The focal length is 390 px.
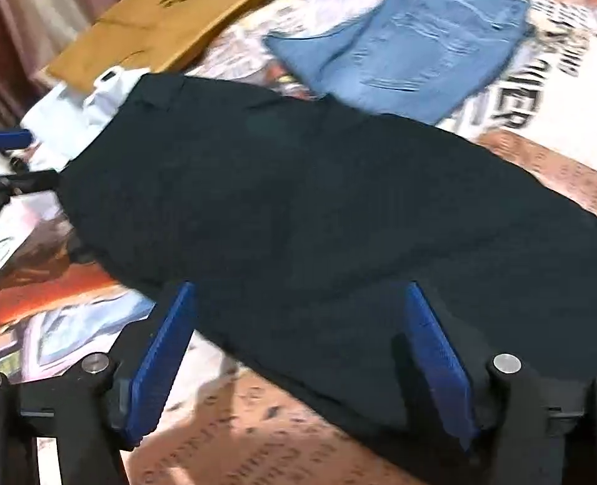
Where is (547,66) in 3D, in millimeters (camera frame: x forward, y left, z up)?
(289, -244, 162)

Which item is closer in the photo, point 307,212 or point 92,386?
point 92,386

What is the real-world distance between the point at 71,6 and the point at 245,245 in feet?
5.18

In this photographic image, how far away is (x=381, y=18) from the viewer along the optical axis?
42.7cm

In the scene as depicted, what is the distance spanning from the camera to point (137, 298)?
0.22m

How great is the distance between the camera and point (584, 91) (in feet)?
0.87

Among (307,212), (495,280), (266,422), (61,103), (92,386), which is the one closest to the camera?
(92,386)

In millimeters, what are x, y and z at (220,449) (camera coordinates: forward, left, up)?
(138, 31, -84)

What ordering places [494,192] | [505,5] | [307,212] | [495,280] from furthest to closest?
1. [505,5]
2. [307,212]
3. [494,192]
4. [495,280]

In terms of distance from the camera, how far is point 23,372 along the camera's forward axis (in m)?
0.16

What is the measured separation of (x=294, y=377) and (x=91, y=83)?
0.58m

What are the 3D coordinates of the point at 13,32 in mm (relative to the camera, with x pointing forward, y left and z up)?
(1015, 1107, 759)

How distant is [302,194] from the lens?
27.4 centimetres

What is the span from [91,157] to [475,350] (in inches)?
16.04

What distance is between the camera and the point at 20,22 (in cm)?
102.2

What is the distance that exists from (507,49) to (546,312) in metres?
0.33

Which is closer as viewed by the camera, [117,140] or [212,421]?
[212,421]

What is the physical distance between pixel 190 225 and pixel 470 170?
0.21 m

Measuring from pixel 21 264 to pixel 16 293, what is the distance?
7.6cm

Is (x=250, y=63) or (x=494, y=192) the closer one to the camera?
(x=494, y=192)

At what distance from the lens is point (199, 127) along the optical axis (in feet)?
1.15

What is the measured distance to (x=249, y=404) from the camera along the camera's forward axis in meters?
0.15

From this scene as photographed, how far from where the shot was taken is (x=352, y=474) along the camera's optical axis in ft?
0.43
